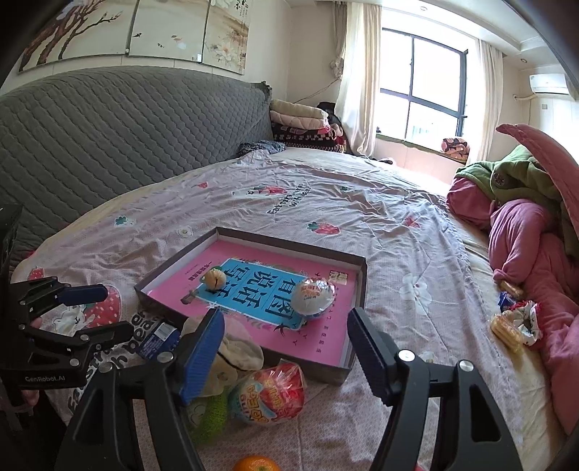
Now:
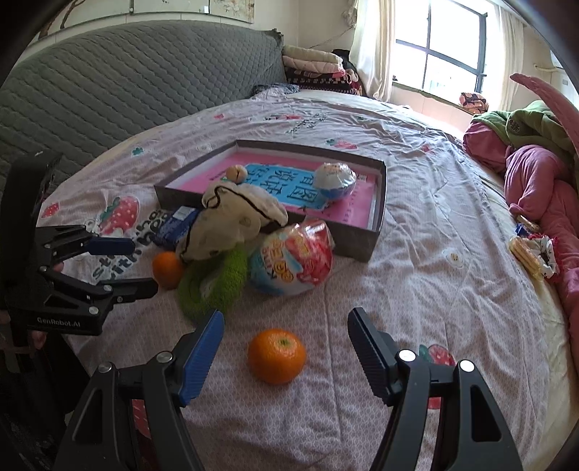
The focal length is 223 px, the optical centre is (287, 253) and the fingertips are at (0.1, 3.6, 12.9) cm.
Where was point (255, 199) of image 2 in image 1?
[230, 355]
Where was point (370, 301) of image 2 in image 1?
[339, 427]
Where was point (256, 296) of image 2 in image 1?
[237, 424]
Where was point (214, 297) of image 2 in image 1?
[201, 433]
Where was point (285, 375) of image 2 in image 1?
out of view
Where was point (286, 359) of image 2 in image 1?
out of view
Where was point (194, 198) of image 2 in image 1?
[175, 316]
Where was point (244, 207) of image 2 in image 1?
[220, 362]
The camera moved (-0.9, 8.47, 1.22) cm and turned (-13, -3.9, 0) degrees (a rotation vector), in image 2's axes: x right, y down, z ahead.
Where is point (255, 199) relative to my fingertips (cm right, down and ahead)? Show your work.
Same point in image 1: (230, 355)
Lens distortion: too large to triangulate
Depth ≈ 16.5 cm
Right of the camera ≈ -2.4 cm
Down from the camera ≈ -4.2 cm
From the fingertips = (right, down, depth) - fingertips = (-2.4, -4.2, 16.5) - (0.1, 3.6, 12.9) = (-2.5, -7.8, 3.6) cm
Between the fingers? no
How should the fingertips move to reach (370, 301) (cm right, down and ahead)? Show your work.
Same point in image 1: (339, 427)
Lens distortion: too large to triangulate
Depth ≈ 17.8 cm
Right of the camera ≈ 7.1 cm
Down from the camera ≈ 4.0 cm
From the fingertips = (right, down, depth) - fingertips = (7.1, 4.0, 17.8) - (0.1, 3.6, 12.9) = (7.0, 0.4, 4.9) cm
Between the fingers? no
